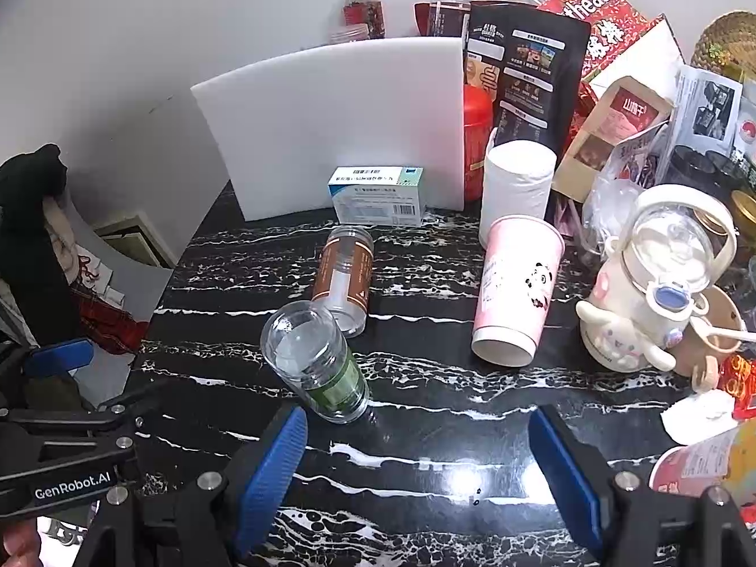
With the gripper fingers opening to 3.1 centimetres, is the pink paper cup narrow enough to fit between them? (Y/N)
N
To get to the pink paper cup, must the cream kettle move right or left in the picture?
left
